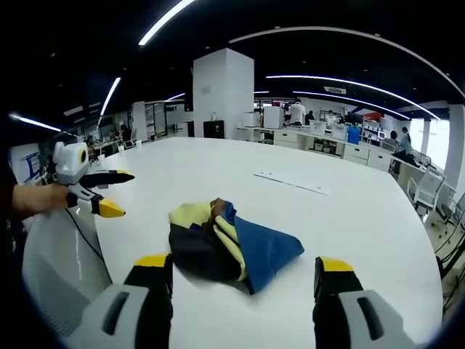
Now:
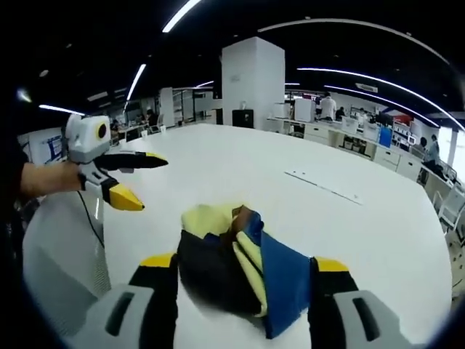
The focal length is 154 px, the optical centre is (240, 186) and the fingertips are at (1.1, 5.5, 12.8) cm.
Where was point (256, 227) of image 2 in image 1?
[230, 213]
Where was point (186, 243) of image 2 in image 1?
[175, 234]
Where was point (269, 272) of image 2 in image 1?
[243, 242]
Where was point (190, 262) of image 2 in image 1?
[181, 248]
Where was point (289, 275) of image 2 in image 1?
[259, 242]
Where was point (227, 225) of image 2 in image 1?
[207, 216]
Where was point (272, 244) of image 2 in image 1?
[244, 223]
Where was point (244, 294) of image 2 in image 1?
[227, 265]
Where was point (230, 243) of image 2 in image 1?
[211, 227]
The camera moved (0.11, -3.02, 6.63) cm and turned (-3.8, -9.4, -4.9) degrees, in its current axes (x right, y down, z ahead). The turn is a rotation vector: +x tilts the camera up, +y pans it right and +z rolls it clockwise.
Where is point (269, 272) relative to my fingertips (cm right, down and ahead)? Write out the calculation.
Same point in image 1: (243, 242)
Lens distortion: too large to triangulate
Depth ≈ 15.4 cm
Right of the camera ≈ 3.2 cm
Down from the camera ≈ 9.8 cm
Offset = (right, down, depth) - fingertips = (3.2, 9.8, 15.4) - (1.1, 5.5, 12.8) = (2.1, 4.3, 2.6) cm
Between the fingers? no
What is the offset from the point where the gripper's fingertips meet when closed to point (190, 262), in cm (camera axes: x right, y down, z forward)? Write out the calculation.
Same point in image 1: (181, 248)
Lens distortion: too large to triangulate
Depth ≈ 19.9 cm
Right of the camera ≈ -7.4 cm
Down from the camera ≈ 11.2 cm
Offset = (right, down, depth) - fingertips = (-7.4, 11.2, 19.9) - (1.1, 5.5, 12.8) = (-8.5, 5.7, 7.1) cm
Between the fingers? no
